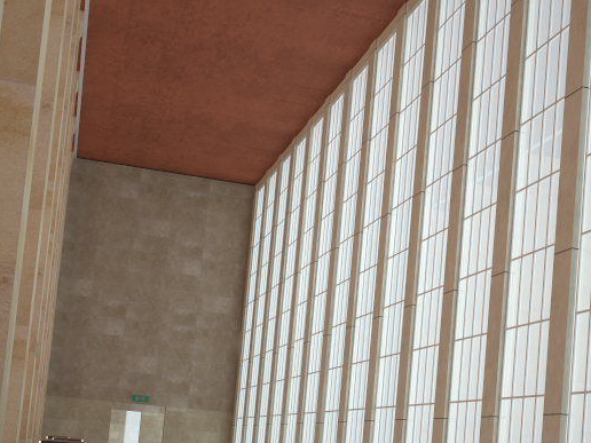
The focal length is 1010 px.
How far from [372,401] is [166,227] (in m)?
29.6

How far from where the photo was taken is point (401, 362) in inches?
1210

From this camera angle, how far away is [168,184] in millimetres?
60618

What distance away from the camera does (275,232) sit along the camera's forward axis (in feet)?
177

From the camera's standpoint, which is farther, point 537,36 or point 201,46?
point 201,46

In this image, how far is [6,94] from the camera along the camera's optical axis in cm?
1200

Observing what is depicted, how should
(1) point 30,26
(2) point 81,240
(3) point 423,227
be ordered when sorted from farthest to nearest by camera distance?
(2) point 81,240 > (3) point 423,227 > (1) point 30,26

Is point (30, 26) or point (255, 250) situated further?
point (255, 250)

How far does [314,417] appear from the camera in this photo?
40.8m

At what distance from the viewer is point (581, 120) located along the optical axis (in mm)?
21722

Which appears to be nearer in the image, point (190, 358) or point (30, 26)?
point (30, 26)

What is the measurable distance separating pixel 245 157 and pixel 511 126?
105ft

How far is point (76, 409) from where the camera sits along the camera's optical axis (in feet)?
187

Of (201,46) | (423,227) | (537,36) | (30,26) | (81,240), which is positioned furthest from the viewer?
(81,240)

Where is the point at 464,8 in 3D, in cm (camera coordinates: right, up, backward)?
(495, 614, -3048)

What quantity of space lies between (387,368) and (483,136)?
29.0 feet

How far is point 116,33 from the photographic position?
41.6m

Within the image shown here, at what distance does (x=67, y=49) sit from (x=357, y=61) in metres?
17.8

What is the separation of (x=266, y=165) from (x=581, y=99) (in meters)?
36.3

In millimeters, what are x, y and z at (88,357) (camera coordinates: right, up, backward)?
(-11698, -7724, -57761)

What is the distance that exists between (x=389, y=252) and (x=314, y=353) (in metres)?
9.70

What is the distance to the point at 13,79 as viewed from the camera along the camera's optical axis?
1205cm

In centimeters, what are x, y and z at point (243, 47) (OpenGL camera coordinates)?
(-200, 674, -4150)
